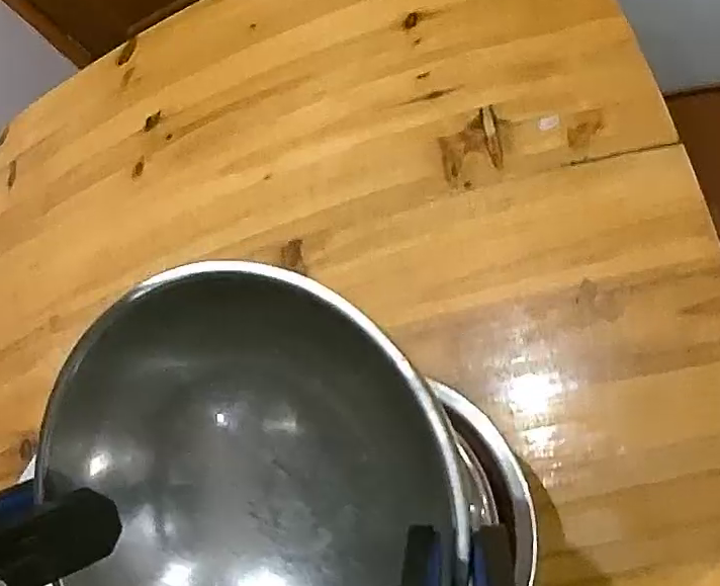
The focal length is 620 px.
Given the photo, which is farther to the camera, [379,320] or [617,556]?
[379,320]

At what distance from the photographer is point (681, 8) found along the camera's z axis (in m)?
0.817

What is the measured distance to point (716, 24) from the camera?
2.747ft

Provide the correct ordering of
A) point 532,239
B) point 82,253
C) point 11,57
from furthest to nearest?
point 11,57 > point 82,253 > point 532,239

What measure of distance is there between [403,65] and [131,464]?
1.068 feet

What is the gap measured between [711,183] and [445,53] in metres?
0.761

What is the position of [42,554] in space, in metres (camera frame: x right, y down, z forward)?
(-0.076, 0.056, 0.121)

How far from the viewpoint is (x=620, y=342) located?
10.63 inches

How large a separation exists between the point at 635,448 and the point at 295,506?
0.176 m

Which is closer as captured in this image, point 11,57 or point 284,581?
point 284,581

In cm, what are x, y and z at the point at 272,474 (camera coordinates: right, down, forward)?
(-2.2, 4.3, 14.3)

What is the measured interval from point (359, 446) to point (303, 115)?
1.064 feet

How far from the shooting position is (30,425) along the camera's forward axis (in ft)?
1.388

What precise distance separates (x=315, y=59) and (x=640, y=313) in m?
0.295

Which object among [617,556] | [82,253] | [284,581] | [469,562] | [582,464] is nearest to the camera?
[469,562]

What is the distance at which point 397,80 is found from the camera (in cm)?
39.1

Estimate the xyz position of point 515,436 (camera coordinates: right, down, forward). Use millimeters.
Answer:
(71, 66, 273)

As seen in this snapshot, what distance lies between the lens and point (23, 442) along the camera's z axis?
42.1 centimetres

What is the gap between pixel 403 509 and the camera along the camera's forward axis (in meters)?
0.125

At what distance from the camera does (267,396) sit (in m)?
0.143

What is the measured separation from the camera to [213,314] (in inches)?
5.52

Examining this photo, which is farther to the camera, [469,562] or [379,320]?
[379,320]

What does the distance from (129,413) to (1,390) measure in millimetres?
398
